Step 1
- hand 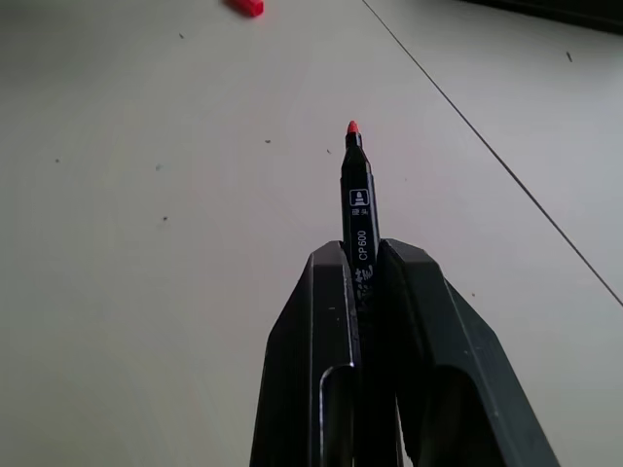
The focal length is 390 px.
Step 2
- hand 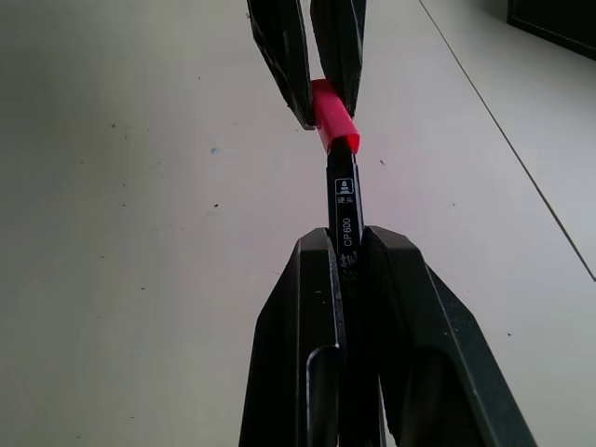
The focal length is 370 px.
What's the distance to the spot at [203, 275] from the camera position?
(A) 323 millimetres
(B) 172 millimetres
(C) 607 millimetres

(B)

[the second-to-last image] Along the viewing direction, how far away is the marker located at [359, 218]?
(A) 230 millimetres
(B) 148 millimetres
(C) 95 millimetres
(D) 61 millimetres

(C)

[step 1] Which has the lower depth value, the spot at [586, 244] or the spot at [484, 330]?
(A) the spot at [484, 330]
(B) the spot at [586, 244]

(A)

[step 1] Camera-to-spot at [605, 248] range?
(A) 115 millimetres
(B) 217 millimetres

(B)

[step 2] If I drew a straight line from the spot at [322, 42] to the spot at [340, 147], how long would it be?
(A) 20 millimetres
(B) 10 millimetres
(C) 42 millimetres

(C)

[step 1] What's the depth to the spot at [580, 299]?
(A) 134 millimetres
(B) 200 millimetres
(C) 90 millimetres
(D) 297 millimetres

(B)

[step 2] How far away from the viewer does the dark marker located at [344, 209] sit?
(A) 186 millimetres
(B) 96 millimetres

(B)

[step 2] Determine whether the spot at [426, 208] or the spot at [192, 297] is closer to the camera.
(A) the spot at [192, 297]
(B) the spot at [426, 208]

(A)

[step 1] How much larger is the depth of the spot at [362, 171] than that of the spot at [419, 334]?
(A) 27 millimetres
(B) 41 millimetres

(B)

